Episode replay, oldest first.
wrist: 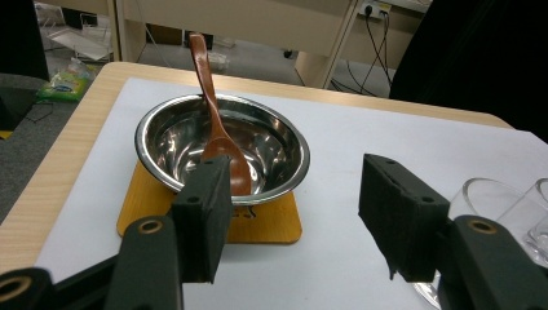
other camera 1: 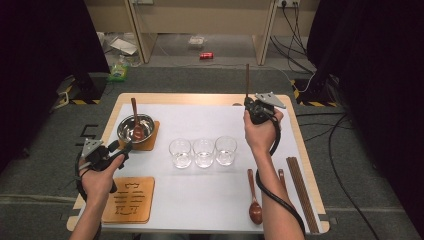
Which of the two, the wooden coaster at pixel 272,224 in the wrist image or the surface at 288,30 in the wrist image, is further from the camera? surface at 288,30 in the wrist image
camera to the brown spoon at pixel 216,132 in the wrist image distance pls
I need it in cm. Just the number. 25.0
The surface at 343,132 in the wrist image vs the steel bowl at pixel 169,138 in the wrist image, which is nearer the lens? steel bowl at pixel 169,138 in the wrist image
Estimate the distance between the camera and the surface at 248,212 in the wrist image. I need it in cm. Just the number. 23.4
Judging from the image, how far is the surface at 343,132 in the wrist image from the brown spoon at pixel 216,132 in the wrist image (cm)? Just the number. 19.1
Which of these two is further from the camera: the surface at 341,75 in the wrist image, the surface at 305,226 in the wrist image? surface at 341,75 in the wrist image
